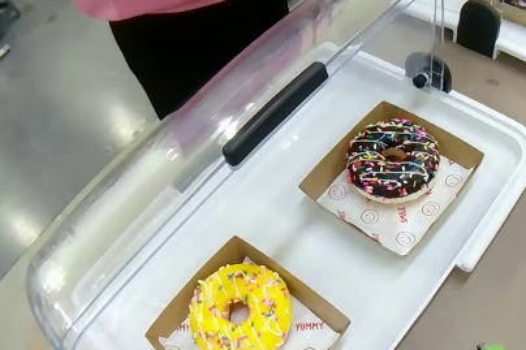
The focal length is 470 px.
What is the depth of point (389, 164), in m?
0.452
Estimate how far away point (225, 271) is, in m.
0.418
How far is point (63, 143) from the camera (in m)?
1.903
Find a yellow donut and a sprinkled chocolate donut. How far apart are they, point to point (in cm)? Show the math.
Yellow donut: at (257, 286), depth ~ 40.8 cm
Sprinkled chocolate donut: at (392, 156), depth ~ 45.6 cm
Gap in the image plane ~ 17.4 cm
Depth gap = 45.6 - 40.8 = 4.8 cm
Distance = sqrt(gap in the image plane**2 + depth gap**2) = sqrt(17.4**2 + 4.8**2) = 18.0 cm
